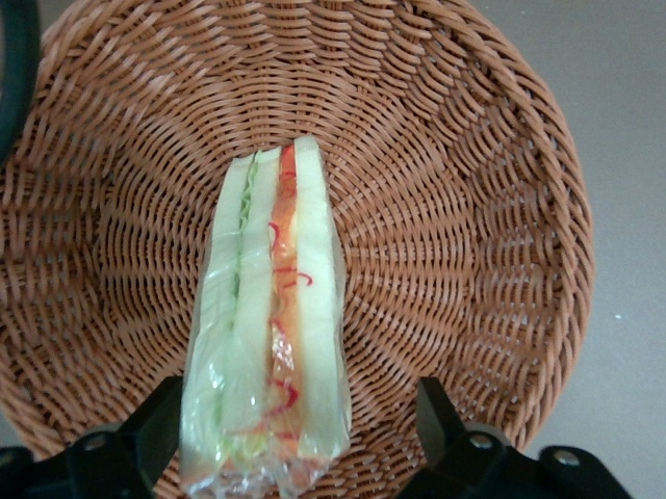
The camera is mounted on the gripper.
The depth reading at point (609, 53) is 231 millimetres.
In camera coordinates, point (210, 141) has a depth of 221 millimetres.
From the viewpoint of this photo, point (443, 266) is 224 millimetres away.
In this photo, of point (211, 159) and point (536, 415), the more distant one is point (211, 159).
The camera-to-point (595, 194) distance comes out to 237 millimetres.
